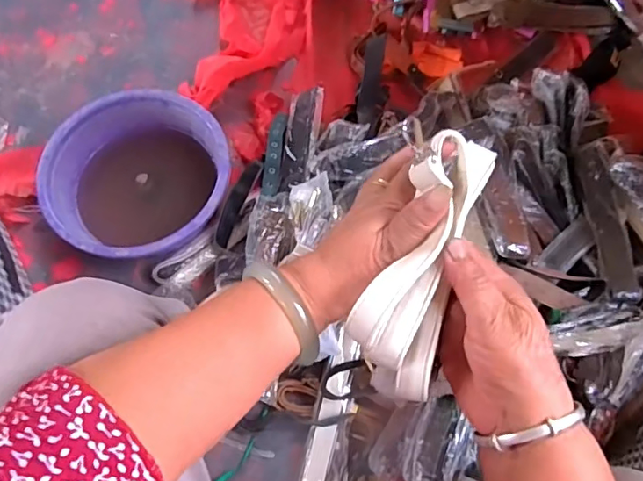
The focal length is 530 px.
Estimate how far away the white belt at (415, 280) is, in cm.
32.4
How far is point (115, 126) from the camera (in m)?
0.817
